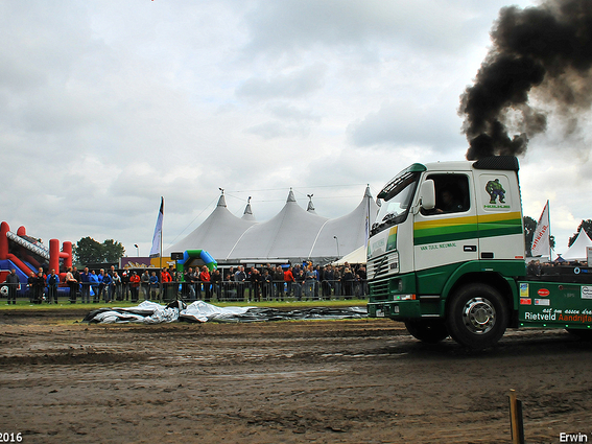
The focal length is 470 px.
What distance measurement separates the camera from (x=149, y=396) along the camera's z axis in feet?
16.2

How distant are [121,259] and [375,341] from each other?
40.1 metres

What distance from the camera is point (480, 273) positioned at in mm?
7475

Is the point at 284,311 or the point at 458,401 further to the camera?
the point at 284,311

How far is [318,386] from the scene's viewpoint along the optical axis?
5.36 metres

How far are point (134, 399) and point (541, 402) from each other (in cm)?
415

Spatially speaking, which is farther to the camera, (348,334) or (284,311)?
(284,311)

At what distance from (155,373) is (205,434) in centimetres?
253

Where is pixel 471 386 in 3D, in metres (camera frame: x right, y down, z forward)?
(2.01, 1.88, 5.42)

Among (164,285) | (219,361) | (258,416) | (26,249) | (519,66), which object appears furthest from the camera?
(26,249)

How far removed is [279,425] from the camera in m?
4.05

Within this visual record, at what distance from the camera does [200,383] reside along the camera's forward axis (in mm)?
5501

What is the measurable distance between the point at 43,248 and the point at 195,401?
33.9 meters

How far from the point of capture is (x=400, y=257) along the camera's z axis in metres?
7.35

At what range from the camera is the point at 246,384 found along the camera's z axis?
545cm

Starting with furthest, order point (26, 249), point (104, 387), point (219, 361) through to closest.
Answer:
point (26, 249), point (219, 361), point (104, 387)

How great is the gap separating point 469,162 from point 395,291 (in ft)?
8.09

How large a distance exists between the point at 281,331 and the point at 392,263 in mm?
4074

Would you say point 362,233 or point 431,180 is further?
point 362,233

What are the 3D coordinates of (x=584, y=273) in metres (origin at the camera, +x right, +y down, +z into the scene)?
(4.83, 0.86, 7.94)

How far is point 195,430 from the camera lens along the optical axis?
390 centimetres

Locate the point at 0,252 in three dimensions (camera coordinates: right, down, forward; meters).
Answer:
(-19.58, 2.01, 30.99)

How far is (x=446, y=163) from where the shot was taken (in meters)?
7.77
